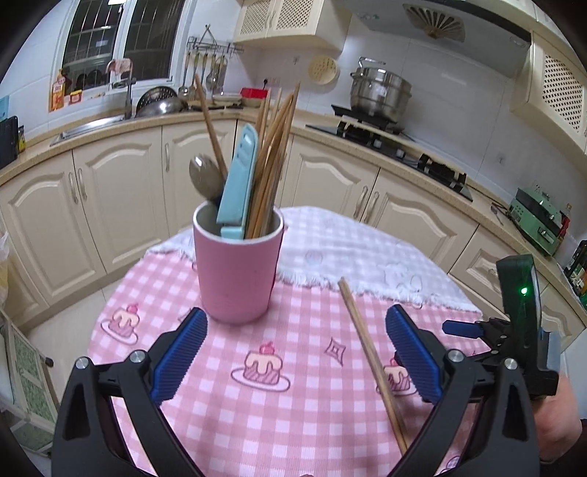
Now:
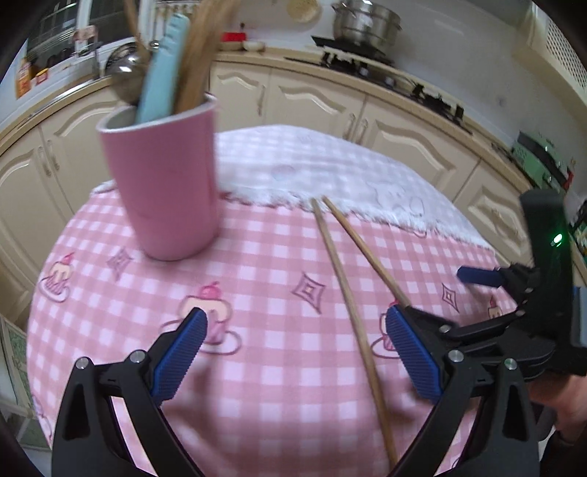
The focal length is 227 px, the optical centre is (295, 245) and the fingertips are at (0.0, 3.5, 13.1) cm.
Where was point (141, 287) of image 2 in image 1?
[211, 342]
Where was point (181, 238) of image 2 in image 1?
[248, 311]
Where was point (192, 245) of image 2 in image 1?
[253, 315]
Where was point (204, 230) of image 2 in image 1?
[263, 306]
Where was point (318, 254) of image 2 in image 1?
[341, 324]
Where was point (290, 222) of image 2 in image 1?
[321, 300]
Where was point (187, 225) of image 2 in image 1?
[255, 302]
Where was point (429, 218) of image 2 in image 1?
[425, 292]
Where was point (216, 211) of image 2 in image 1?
[270, 291]
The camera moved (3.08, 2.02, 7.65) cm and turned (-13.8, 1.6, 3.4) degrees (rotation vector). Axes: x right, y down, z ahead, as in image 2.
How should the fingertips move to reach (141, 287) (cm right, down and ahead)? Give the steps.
In image 1: (211, 342)
Lens distortion: too large to triangulate
Estimated depth: about 13.9 cm
Right of the camera: about -11.6 cm
Down from the camera: about 3.1 cm
From the fingertips = (right, down, depth) - fingertips = (-11.6, 3.1, 13.9) - (0.0, 3.5, 13.1) = (-11.6, -0.4, 0.8) cm
Between the fingers? no
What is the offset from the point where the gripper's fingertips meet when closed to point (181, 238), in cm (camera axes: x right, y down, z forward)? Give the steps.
In image 1: (248, 311)
Lens distortion: too large to triangulate
Estimated depth: about 14.9 cm
Right of the camera: about -8.3 cm
Down from the camera: about -0.5 cm
From the fingertips = (right, down, depth) - fingertips = (-8.3, -0.5, 14.9) - (0.0, 3.5, 13.1) = (-8.3, -4.0, 1.8) cm
Between the fingers? no
